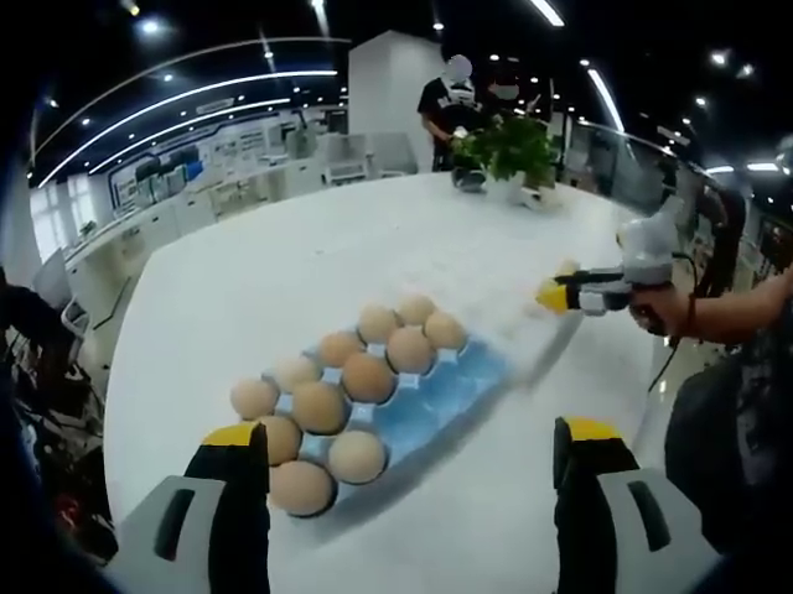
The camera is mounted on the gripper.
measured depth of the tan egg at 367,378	20.7 cm
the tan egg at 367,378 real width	4.4 cm
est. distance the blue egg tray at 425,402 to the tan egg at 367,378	5.2 cm
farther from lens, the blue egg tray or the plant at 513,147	the plant
